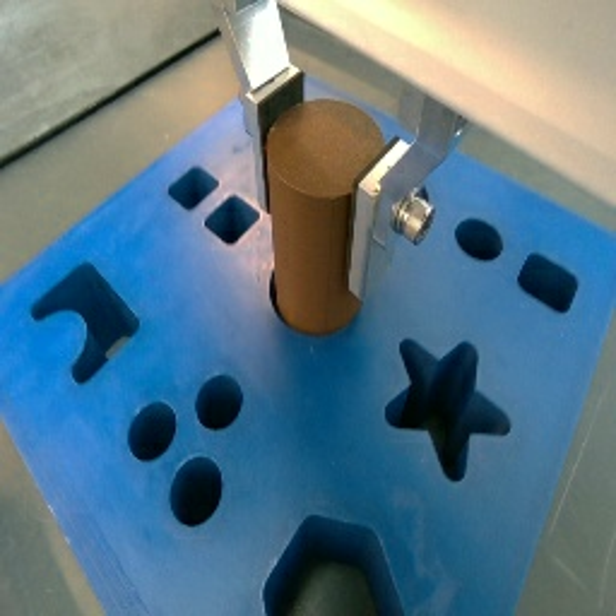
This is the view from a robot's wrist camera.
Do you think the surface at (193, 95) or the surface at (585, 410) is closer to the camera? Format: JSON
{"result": "surface at (585, 410)"}

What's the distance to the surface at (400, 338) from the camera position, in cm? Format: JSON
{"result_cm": 15.7}

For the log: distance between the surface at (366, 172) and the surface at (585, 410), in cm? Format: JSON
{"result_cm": 16.9}

